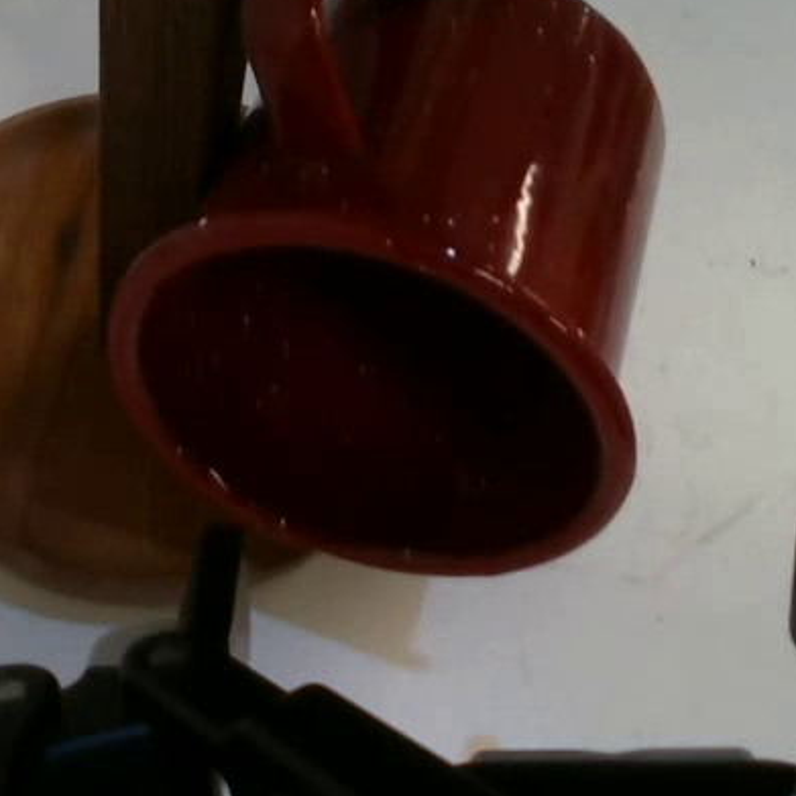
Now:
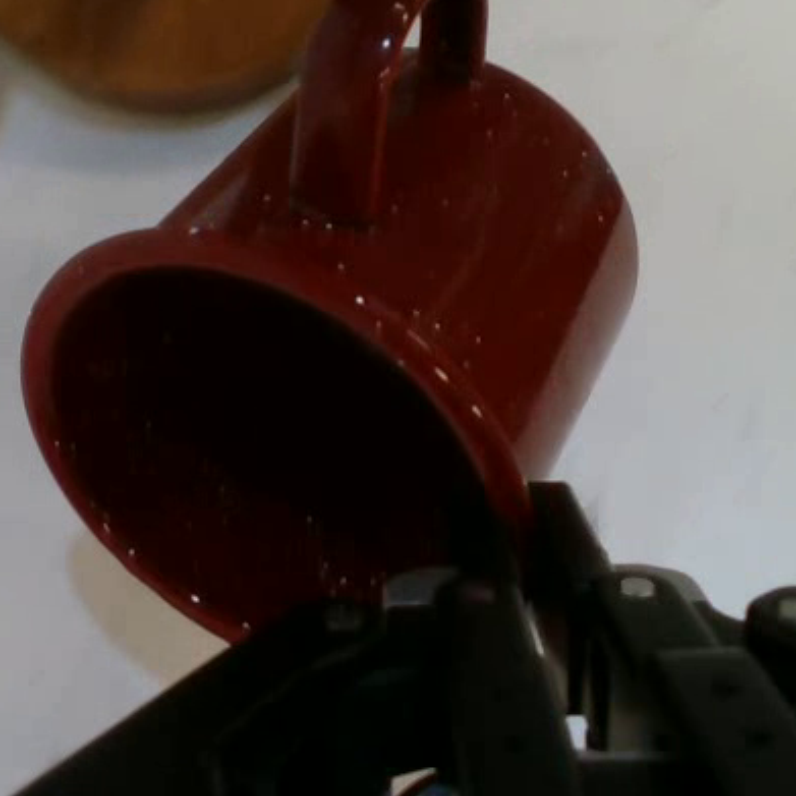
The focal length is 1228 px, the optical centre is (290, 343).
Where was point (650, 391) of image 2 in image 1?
out of view
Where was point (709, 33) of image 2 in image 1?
[692, 585]
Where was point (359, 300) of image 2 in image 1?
moved
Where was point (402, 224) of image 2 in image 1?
moved
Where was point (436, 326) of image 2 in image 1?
moved
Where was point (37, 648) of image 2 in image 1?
out of view
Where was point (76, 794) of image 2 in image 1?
on the gripper
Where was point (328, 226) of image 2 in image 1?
moved
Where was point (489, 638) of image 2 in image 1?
on the gripper
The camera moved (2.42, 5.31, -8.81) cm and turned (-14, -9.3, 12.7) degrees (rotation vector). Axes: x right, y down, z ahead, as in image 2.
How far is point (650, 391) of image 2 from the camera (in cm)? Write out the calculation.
Same point in image 1: out of view, so can't triangulate
Depth ≈ 35.1 cm
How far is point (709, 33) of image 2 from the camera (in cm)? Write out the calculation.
Same point in image 1: (692, 585)
Lens distortion: small
Corrected for the turn = (692, 585) rotated by (14, 9.3, -12.7) degrees = (935, 167)
Shift in x = 935 - 709 = 226 px
Pixels from centre = 935 - 290 = 645 px
Depth = (focal length × move right - pixels from centre × move ahead) / shift = (1228 × 2.42 - 645 × (-8.81)) / 226 = (2971.76 - (-5682.45)) / 226 = 8654.21 / 226 = 38.3 cm
